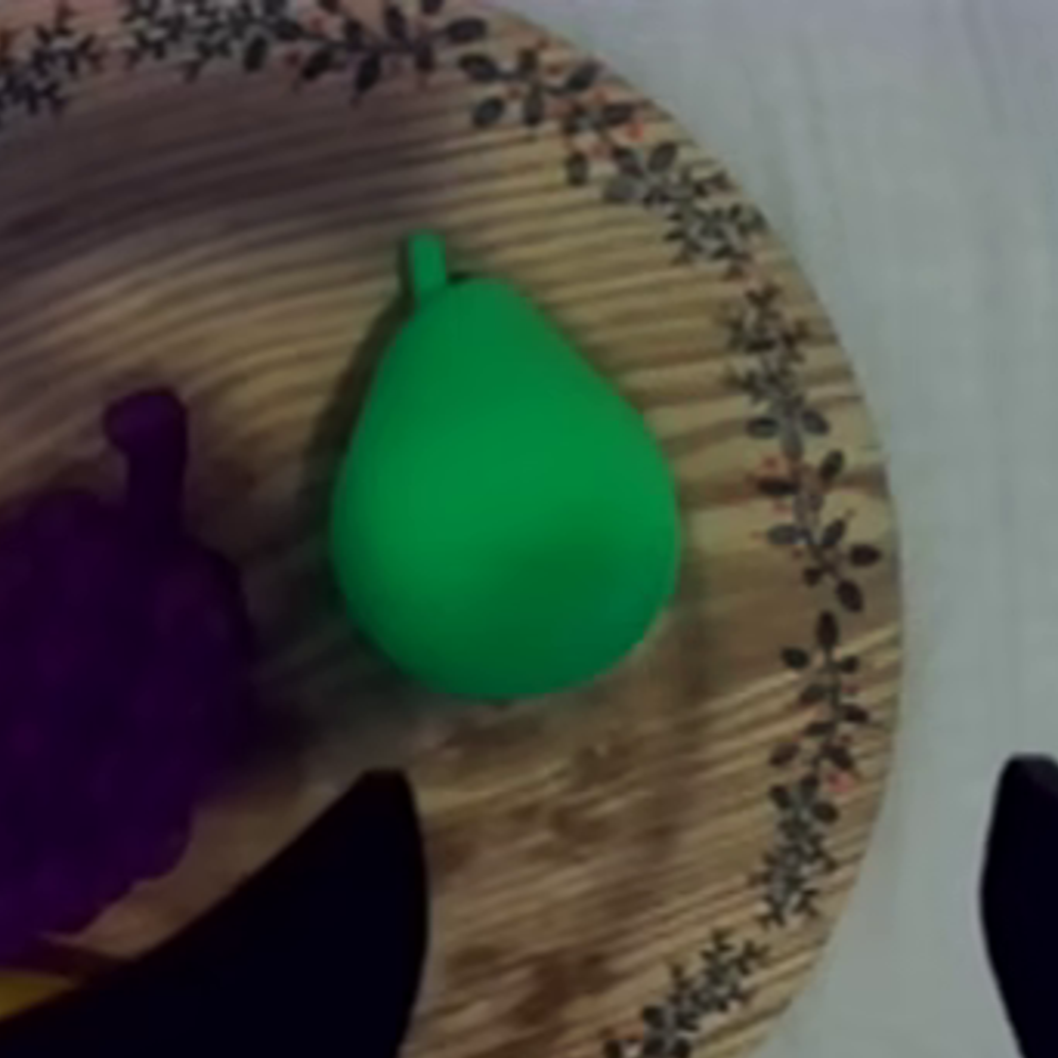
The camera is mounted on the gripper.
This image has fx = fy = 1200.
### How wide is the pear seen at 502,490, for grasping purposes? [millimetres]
It's about 67 millimetres across.

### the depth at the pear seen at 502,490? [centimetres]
21.9 centimetres, roughly.

